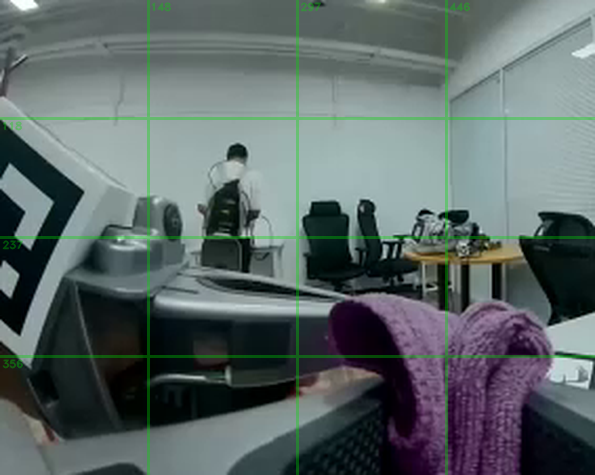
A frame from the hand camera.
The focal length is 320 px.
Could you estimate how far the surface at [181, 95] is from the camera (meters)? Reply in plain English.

Roughly 3.83 meters from the viewpoint.

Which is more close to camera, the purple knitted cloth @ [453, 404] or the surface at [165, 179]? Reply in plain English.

It's the purple knitted cloth @ [453, 404].

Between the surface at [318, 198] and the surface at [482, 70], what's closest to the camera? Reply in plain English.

The surface at [482, 70] is closest.

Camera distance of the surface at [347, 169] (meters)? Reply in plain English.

I'd say 3.77 meters.

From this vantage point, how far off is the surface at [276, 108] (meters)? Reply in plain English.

Somewhere near 3.79 meters.

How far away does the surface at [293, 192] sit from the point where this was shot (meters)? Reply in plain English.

It's about 3.84 meters away.

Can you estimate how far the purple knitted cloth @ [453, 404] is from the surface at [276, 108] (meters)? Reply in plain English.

About 4.04 meters, straight-line.

